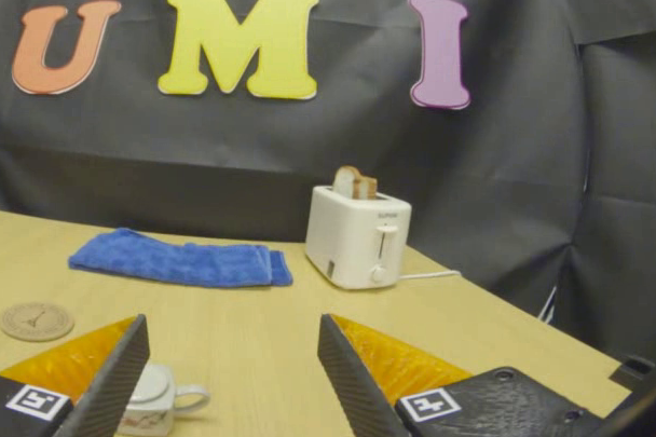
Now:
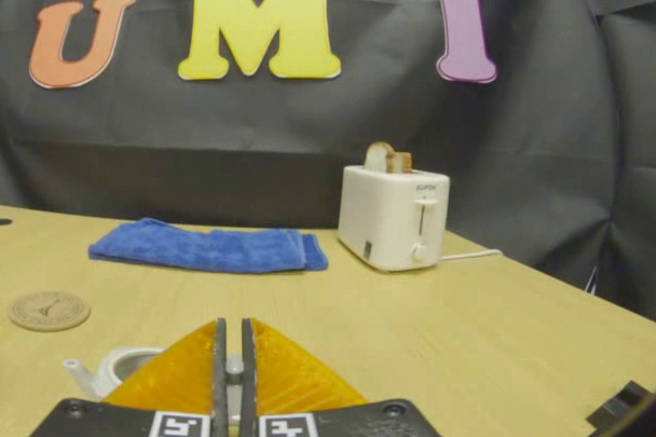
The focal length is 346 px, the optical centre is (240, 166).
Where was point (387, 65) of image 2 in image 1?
[363, 88]
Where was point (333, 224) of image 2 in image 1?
[301, 239]
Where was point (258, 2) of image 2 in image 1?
[240, 19]
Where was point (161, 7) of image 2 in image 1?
[144, 17]
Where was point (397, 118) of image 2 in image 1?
[368, 140]
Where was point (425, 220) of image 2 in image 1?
[385, 245]
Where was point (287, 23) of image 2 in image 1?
[268, 42]
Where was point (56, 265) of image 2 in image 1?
[39, 275]
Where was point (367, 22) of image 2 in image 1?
[346, 44]
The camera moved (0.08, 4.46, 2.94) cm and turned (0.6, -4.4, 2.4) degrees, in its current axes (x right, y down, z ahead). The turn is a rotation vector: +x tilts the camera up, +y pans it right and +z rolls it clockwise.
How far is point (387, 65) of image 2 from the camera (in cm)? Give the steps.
Same point in image 1: (363, 88)
Lens distortion: too large to triangulate
Estimated depth ≈ 65.8 cm
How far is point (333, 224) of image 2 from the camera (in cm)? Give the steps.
Same point in image 1: (301, 239)
Lens distortion: too large to triangulate
Estimated depth ≈ 72.8 cm
